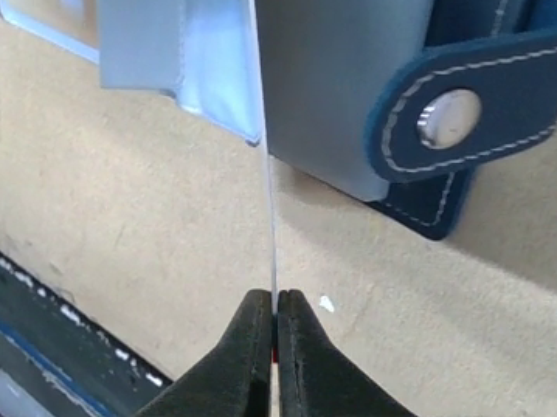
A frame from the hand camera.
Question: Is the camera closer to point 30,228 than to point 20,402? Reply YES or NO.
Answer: YES

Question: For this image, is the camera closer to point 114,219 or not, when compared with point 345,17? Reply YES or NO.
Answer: NO

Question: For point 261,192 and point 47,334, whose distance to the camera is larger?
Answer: point 47,334

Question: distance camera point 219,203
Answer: 20.5cm

